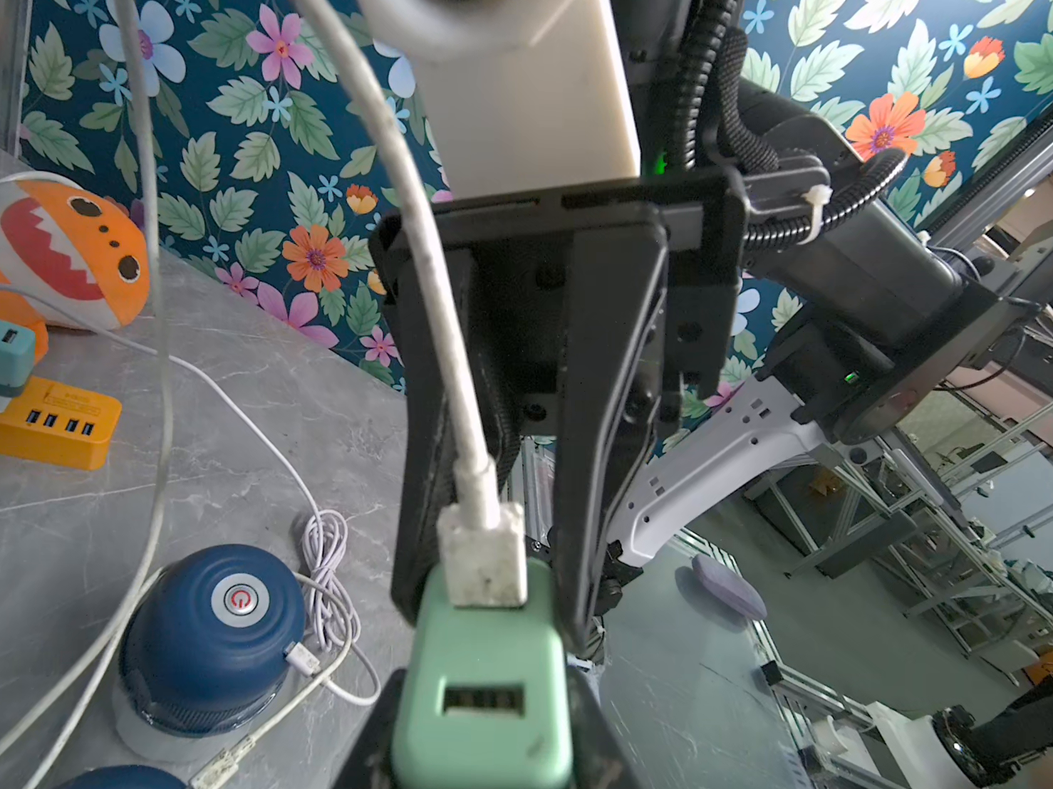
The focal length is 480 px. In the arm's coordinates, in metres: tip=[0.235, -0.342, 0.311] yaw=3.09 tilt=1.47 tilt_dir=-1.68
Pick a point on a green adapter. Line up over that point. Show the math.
Green adapter: at (485, 722)
Going straight down, the gripper lands: below the picture
Gap right in the picture: about -0.015 m
Gap up in the picture: about -0.019 m (measured in the arm's xy plane; from this camera angle, the point appears above the landing spot)
Picture right, in the arm's axes = (cos(yaw), sin(yaw)) = (cos(3.09), sin(3.09)) = (-0.999, 0.052)
Picture up, in the arm's axes = (-sin(yaw), cos(yaw)) = (-0.052, -0.999)
Move = gap right * picture right + gap up * picture up = -0.015 * (-0.999, 0.052) + (-0.019) * (-0.052, -0.999) = (0.016, 0.018) m
Goal = tip + move = (0.235, -0.342) + (0.016, 0.018) = (0.251, -0.324) m
Distance to move = sqrt(0.016^2 + 0.018^2) = 0.024 m
Already lined up (within 0.02 m)? 0.024 >= 0.02, so no
